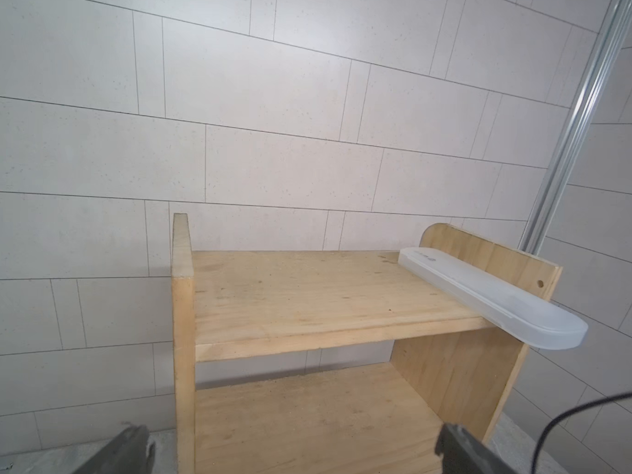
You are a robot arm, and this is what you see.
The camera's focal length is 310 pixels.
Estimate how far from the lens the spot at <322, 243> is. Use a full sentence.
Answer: Seen from the camera, the spot at <322, 243> lies at a depth of 639 millimetres.
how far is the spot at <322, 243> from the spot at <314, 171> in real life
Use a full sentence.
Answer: A string stretched from the spot at <314, 171> to the spot at <322, 243> would measure 140 millimetres.
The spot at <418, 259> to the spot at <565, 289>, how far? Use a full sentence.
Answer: From the spot at <418, 259> to the spot at <565, 289> it is 571 millimetres.
